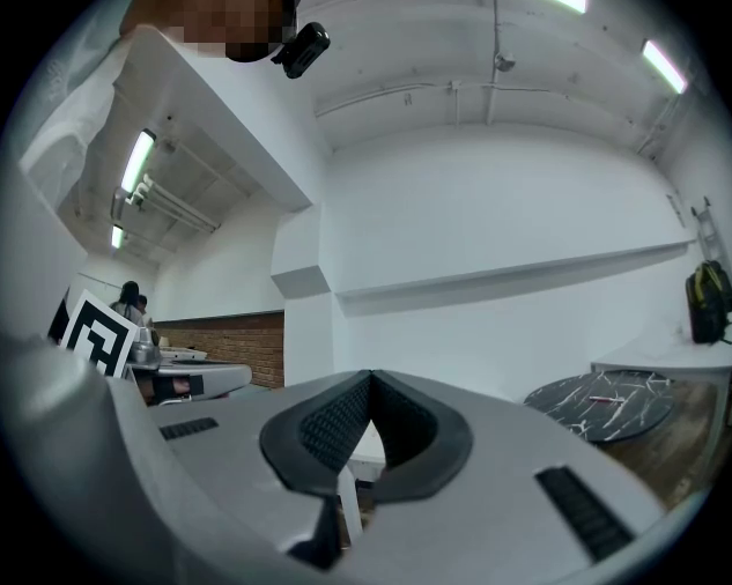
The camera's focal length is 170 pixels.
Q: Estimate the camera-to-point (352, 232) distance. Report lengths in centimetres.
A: 122.4
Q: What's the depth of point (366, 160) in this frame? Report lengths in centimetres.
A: 139.6
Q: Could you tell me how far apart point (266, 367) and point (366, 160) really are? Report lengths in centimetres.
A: 212.2
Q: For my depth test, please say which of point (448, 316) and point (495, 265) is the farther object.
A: point (448, 316)
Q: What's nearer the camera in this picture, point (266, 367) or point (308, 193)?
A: point (308, 193)
